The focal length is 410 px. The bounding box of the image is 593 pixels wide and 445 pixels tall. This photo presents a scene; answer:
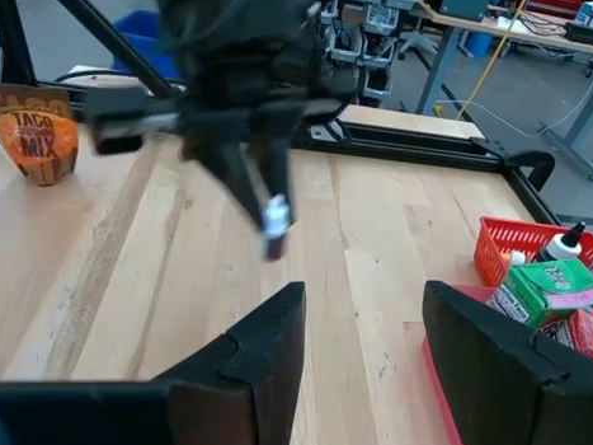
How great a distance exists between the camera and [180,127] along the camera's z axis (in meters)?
0.263

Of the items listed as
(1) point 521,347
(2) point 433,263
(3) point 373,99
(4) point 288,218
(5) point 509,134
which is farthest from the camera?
(5) point 509,134

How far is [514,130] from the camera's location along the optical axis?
110.65 inches

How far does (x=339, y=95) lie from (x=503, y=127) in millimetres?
2959

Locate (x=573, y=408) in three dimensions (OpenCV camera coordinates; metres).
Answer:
(0.035, 0.023, 0.049)

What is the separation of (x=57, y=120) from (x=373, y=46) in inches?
74.69

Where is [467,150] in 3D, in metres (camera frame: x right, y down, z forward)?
(0.291, -0.122, 0.682)

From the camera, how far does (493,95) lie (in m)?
3.295

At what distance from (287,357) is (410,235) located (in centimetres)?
45.1

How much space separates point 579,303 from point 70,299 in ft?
1.358

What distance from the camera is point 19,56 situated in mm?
526

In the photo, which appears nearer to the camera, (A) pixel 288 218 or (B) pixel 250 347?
(B) pixel 250 347

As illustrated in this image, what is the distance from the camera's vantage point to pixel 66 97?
0.422 m

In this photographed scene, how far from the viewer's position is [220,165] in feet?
0.899

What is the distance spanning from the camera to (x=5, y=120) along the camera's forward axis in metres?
0.425

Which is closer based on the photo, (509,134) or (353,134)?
(353,134)

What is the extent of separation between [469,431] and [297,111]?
0.745 ft

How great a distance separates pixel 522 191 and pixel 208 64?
1.772 feet

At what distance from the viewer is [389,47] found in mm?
2025

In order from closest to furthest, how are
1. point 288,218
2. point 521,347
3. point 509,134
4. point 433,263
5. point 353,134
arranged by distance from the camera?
1. point 521,347
2. point 288,218
3. point 433,263
4. point 353,134
5. point 509,134

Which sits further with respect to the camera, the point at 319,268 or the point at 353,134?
the point at 353,134

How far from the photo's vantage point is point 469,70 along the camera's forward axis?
3689 mm

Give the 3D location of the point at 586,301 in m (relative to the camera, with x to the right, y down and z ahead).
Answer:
(0.217, 0.059, 0.293)
